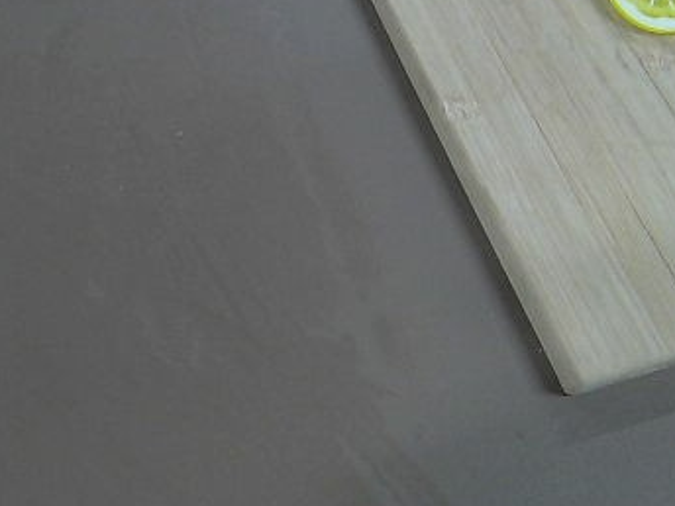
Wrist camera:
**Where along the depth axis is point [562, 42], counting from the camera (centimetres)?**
47.6 cm

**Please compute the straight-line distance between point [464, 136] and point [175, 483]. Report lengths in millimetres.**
210 mm

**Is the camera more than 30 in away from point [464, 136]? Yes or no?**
no

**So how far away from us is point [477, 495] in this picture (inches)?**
15.1 in

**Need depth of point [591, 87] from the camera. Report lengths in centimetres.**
46.5 cm

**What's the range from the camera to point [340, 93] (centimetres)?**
46.7 cm

